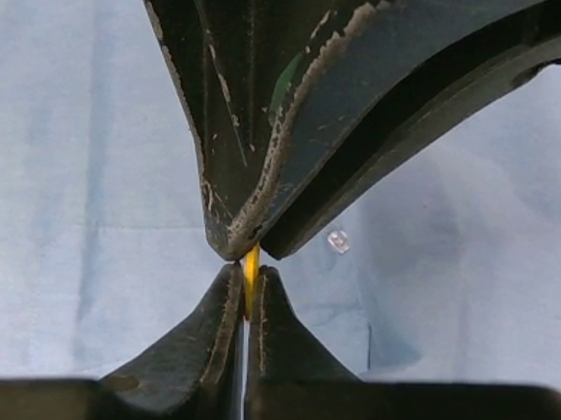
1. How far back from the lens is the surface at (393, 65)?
About 7.3 centimetres.
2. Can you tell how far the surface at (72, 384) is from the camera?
About 3.3 centimetres.
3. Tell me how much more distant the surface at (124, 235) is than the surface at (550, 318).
About 5.7 centimetres.
